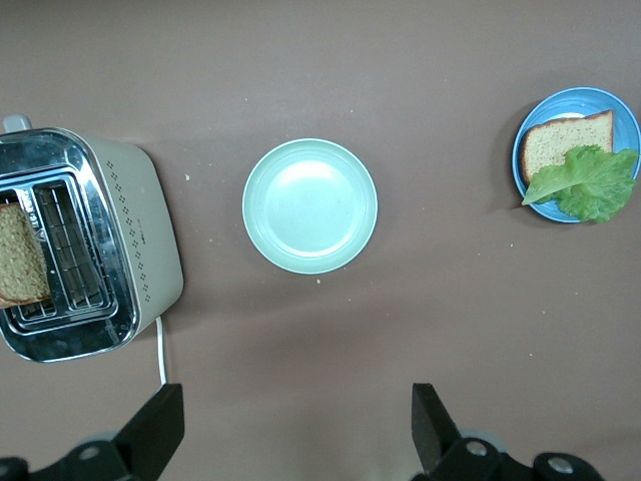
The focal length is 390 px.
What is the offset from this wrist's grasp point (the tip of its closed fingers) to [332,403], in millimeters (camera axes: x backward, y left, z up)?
(-482, -24, -202)

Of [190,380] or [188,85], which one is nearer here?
[188,85]

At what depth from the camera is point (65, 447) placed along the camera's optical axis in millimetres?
638

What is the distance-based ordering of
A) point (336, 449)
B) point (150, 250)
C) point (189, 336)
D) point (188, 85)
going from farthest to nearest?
1. point (336, 449)
2. point (189, 336)
3. point (188, 85)
4. point (150, 250)

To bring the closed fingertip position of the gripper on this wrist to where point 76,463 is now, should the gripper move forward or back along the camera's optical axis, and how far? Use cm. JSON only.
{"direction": "back", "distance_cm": 6.5}

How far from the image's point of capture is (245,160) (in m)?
0.58

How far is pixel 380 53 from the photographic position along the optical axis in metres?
0.57

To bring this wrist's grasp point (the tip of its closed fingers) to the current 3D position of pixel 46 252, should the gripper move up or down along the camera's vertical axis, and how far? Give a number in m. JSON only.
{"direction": "up", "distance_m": 0.055}

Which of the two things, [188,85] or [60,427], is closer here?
[188,85]

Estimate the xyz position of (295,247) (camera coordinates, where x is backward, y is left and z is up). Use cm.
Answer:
(-59.6, 4.2, -0.3)

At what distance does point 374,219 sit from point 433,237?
106 mm

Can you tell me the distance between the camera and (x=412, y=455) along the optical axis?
0.67m

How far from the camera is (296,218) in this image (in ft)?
1.94

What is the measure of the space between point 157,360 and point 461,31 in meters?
0.69

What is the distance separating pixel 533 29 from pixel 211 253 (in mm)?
588

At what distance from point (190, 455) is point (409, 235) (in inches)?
20.34

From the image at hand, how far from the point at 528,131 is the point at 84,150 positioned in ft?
1.93

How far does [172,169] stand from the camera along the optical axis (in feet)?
1.90

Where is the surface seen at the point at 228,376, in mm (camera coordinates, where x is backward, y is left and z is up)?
(-631, 155, -214)

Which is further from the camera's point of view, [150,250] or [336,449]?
[336,449]

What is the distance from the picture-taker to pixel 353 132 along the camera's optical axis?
1.907 feet

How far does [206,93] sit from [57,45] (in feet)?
0.71

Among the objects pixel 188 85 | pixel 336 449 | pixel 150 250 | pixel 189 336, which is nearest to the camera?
pixel 150 250

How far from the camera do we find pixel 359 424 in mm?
654

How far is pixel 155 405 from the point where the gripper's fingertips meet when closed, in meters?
0.06

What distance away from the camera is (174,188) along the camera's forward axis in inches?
22.94

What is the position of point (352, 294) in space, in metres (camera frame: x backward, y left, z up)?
(-0.619, -0.045, -0.078)
